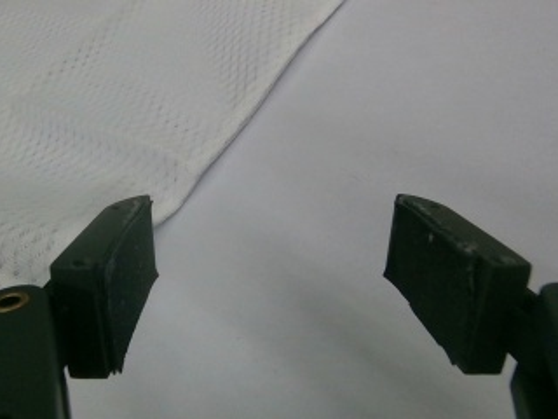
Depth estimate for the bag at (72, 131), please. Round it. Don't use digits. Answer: Twenty centimetres.
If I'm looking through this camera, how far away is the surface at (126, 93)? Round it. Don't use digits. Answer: Twenty-two centimetres.
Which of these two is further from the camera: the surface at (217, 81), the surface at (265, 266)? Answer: The surface at (217, 81).
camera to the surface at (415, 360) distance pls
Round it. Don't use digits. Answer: Thirteen centimetres.
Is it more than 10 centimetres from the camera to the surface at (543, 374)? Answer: No.
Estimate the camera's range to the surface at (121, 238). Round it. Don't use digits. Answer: Seven centimetres.
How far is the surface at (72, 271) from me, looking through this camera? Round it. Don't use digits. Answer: Six centimetres.
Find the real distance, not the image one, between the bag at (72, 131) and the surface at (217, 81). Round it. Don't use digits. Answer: Nine centimetres.
